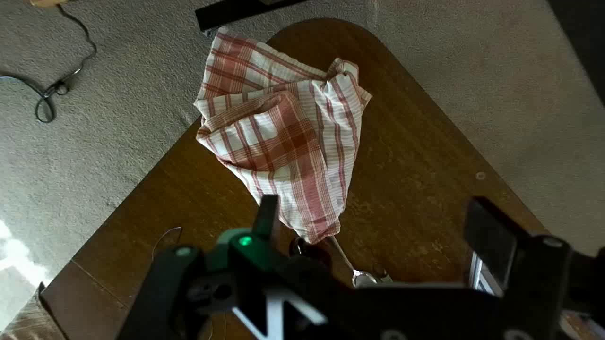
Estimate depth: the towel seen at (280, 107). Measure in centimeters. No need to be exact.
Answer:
54 centimeters
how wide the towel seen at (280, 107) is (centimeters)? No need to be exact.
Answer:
27 centimeters
